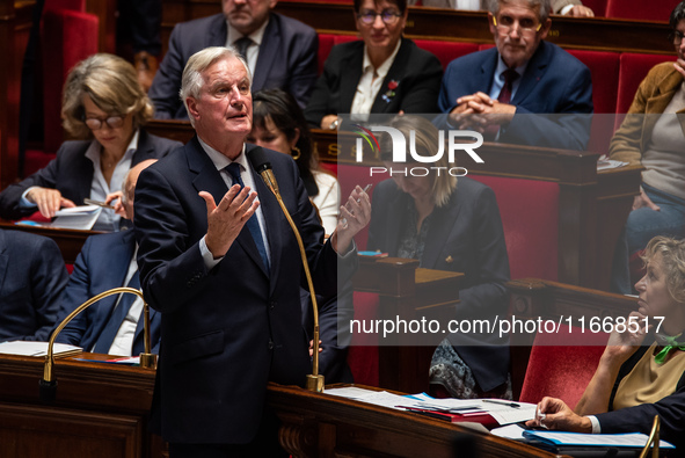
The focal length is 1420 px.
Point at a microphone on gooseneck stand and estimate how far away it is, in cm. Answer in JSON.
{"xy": [272, 184], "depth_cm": 319.1}
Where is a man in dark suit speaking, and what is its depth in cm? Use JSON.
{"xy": [228, 270], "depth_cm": 316.3}
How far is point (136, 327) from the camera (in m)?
4.11
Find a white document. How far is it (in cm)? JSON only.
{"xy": [77, 217], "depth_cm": 469.9}
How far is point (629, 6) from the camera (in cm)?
592.3
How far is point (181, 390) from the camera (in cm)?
316.8
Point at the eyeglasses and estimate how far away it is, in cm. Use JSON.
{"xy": [522, 24], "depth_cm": 473.5}
